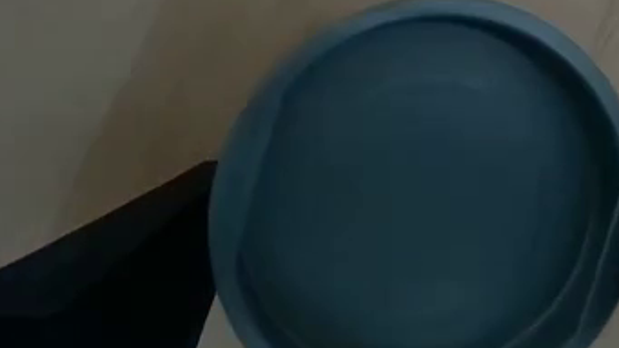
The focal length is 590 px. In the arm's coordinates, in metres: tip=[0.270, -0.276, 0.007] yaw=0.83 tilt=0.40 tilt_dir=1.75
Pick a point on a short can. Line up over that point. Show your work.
Short can: pixel (429, 203)
Going straight down, the gripper lands at: (421, 192)
Offset right in the image ≈ -0.004 m
Offset up in the image ≈ 0.001 m
Image right, in the arm's axes = (cos(yaw), sin(yaw)) = (cos(0.83), sin(0.83)) = (0.675, 0.738)
Image up, in the arm's axes = (-sin(yaw), cos(yaw)) = (-0.738, 0.675)
Move = offset right × image right + offset up × image up = -0.004 × (0.675, 0.738) + 0.001 × (-0.738, 0.675) = (-0.003, -0.002) m
Target = tip + move = (0.270, -0.276) + (-0.003, -0.002) = (0.267, -0.278) m
Distance to move = √((-0.003)² + (-0.002)²) = 0.004 m
Already lined up (within 0.02 m)? 0.004 < 0.02, so yes
